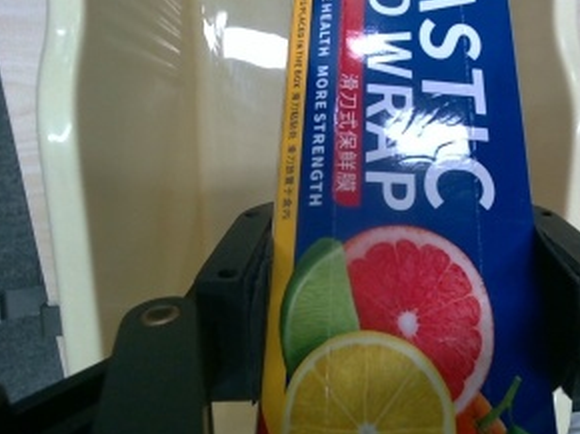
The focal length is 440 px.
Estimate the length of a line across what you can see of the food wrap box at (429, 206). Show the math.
Real size ~ 5.2 cm
Endpoints: (277, 206), (531, 206)
Apparent size = 531 - 277 = 254 px
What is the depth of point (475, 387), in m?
0.077
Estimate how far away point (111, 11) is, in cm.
14.2
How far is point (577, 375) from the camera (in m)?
0.075
